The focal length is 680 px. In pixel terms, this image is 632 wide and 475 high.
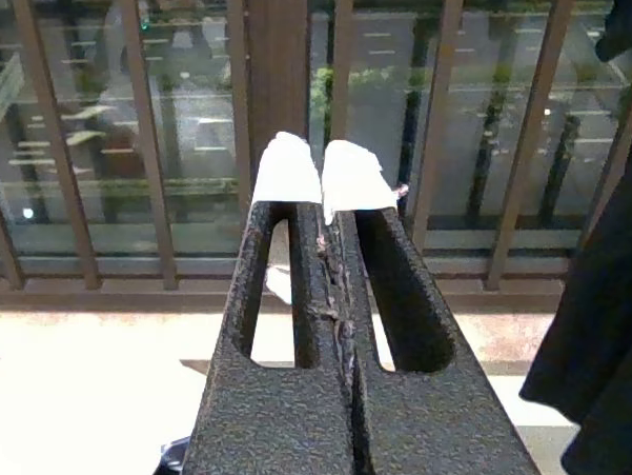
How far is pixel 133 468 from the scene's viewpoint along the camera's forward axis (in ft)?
2.659

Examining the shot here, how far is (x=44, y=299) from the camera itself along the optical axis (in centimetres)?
110.7

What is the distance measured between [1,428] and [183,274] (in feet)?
1.258

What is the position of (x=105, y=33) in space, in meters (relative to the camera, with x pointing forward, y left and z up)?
(0.806, 0.258, 0.250)

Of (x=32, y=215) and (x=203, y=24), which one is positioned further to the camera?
(x=32, y=215)

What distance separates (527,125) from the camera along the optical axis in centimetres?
90.6

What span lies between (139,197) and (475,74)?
0.506m

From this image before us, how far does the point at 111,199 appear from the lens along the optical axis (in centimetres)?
100.8

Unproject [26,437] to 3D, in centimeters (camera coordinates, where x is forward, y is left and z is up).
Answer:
(80.0, 34.1, -23.5)

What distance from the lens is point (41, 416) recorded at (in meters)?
0.808

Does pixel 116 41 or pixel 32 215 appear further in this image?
pixel 32 215

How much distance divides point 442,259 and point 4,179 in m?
0.679

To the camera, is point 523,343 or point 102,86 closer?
point 102,86

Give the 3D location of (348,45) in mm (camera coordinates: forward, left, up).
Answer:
(811, -38, 229)

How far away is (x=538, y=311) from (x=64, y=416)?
2.419 feet

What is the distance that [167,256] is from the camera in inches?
41.63

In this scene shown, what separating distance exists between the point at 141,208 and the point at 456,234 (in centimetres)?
47.9

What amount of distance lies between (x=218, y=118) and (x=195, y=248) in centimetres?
25.9

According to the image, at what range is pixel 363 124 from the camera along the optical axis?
91.0 cm

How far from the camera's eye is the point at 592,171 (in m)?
0.985

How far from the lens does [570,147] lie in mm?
953
